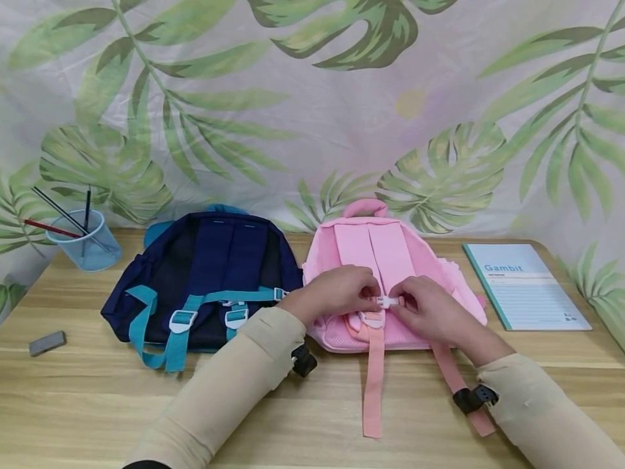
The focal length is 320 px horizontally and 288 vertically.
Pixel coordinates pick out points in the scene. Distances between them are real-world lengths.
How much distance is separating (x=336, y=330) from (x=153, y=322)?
0.276 metres

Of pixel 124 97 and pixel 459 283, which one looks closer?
pixel 124 97

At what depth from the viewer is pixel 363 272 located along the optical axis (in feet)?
1.592

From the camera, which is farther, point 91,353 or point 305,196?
point 305,196

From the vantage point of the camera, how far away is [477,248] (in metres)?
0.667

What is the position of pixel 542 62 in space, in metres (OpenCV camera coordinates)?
(0.327, -0.271, 0.459)

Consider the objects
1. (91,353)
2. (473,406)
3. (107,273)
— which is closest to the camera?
(473,406)

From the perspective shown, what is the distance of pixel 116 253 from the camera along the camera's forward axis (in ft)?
2.019

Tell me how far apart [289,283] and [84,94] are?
1.377ft

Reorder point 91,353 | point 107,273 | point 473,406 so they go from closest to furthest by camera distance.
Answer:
point 473,406
point 91,353
point 107,273

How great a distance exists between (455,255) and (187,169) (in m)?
0.560

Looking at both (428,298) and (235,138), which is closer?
(428,298)

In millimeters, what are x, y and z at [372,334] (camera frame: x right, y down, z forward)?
(88, 163, 464)

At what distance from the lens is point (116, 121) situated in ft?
1.476

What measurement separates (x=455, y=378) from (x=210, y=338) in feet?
1.229

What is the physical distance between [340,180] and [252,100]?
0.231 m

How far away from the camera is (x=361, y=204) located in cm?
66.4

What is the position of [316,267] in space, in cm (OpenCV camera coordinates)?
(0.7, 6.5, 55.7)

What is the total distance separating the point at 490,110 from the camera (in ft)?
1.690

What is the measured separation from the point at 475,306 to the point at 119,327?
21.69 inches

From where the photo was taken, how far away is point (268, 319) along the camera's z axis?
0.386 meters

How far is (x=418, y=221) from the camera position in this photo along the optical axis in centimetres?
69.3

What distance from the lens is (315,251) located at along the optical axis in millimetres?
586
